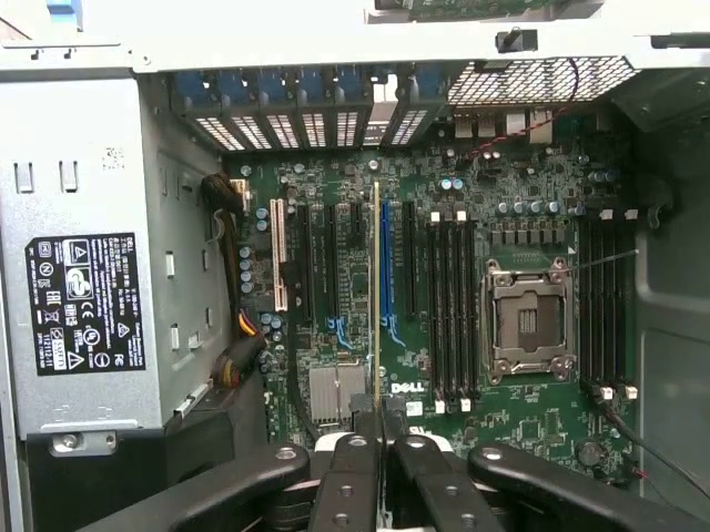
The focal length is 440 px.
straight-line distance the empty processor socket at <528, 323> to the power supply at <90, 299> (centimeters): 30.9
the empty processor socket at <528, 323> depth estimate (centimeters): 35.6
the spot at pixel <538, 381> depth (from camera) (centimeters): 36.2
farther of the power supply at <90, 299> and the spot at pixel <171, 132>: spot at pixel <171, 132>
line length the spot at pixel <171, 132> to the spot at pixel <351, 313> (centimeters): 18.8
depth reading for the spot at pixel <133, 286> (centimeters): 20.2
